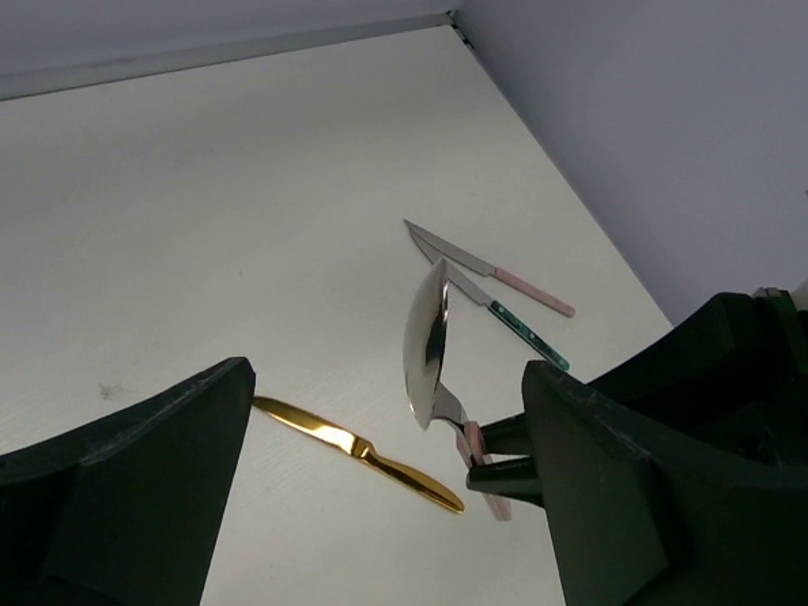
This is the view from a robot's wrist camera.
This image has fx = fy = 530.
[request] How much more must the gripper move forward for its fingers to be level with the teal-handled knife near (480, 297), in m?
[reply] 0.296 meters.
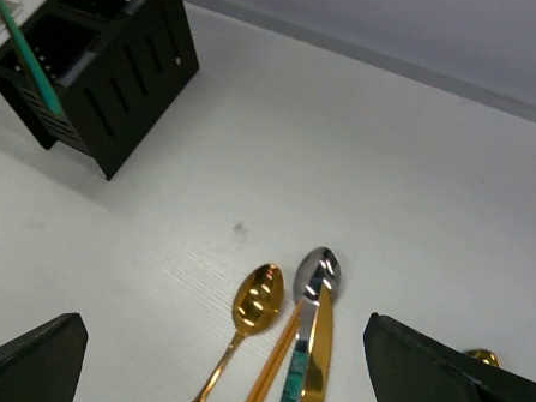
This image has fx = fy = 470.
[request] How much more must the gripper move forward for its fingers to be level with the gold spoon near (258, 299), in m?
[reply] 0.164 meters.
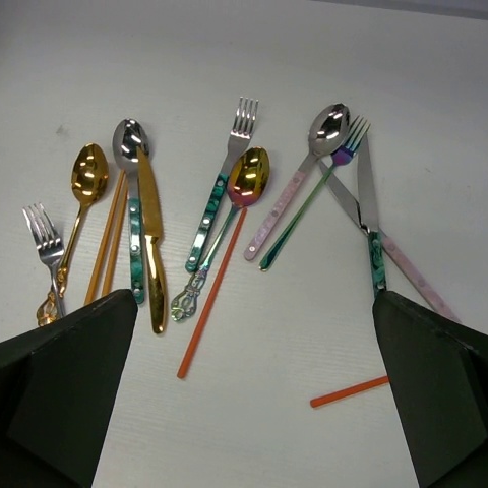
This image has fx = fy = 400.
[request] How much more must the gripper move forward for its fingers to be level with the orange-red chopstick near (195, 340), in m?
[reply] 0.103 meters.
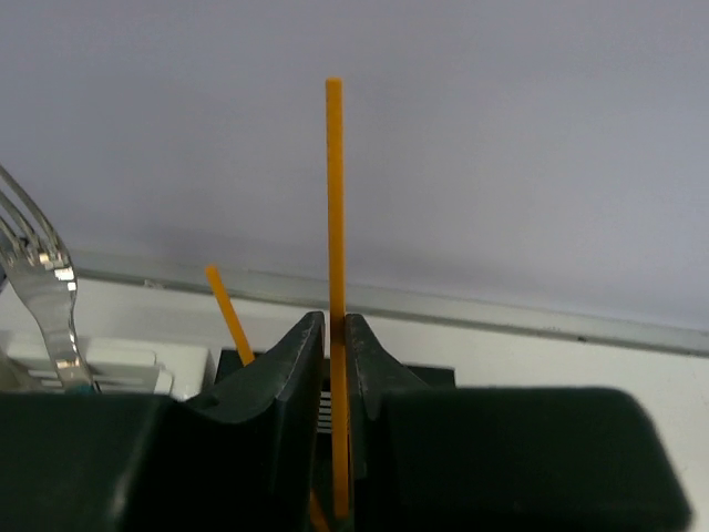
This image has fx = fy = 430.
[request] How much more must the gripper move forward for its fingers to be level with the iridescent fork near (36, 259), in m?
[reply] 0.023 meters.
